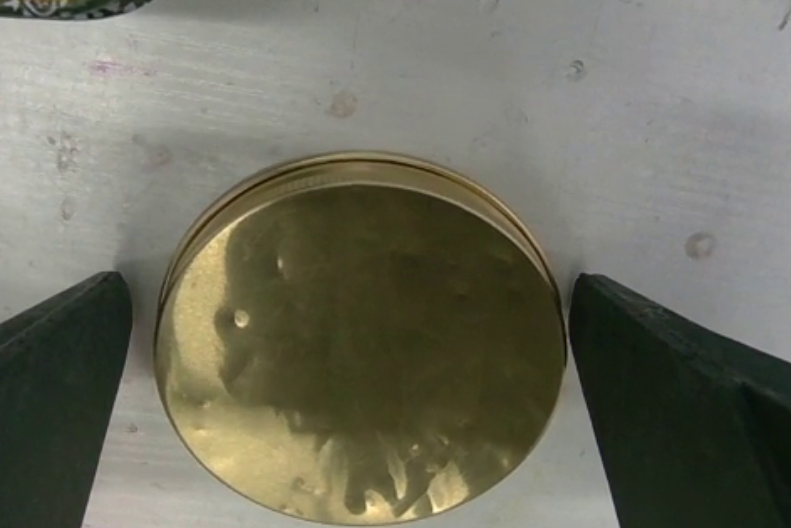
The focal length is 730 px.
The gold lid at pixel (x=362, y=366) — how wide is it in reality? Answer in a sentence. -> Side to side, the width of the gold lid at pixel (x=362, y=366) is about 8.0 centimeters.
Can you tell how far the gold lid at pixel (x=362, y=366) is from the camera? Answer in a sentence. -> The distance between the lens and the gold lid at pixel (x=362, y=366) is 14.3 centimeters.
